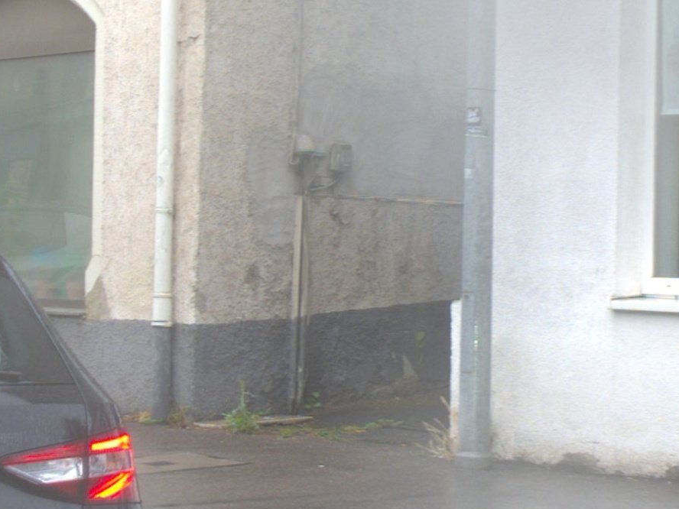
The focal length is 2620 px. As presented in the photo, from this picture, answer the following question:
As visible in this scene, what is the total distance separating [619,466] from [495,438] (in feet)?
2.13

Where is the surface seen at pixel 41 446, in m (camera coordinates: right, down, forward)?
(-0.60, 0.39, 5.30)

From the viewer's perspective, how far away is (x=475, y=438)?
13561 millimetres

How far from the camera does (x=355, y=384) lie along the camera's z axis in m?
16.4

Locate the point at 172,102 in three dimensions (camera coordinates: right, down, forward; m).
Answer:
(-1.01, -0.92, 15.83)

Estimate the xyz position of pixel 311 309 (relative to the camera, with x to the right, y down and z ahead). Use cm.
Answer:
(-17, 33, 1605)

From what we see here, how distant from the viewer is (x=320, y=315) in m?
16.1

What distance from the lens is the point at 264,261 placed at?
621 inches

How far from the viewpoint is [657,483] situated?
1271 cm

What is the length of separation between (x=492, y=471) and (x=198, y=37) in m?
3.77

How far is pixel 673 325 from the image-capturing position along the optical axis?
41.5 ft

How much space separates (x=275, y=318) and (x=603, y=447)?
11.0 feet

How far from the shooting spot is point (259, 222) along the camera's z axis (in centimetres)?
1567

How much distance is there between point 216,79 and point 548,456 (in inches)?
139

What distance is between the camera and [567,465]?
43.1ft

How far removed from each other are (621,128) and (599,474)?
1.70m

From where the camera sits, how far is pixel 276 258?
51.8ft
